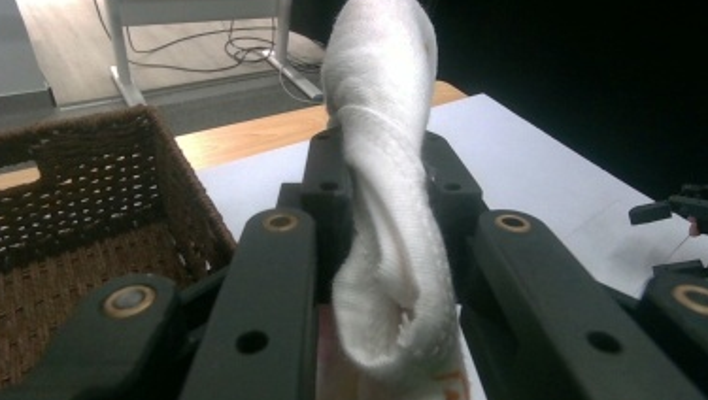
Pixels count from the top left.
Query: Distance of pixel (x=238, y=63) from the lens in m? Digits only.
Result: 2.18
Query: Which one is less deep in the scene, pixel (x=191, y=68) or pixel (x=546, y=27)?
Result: pixel (x=546, y=27)
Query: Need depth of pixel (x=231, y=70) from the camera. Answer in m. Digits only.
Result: 2.10
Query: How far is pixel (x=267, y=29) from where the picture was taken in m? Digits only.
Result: 2.58
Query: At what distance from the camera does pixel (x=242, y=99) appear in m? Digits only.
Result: 1.92
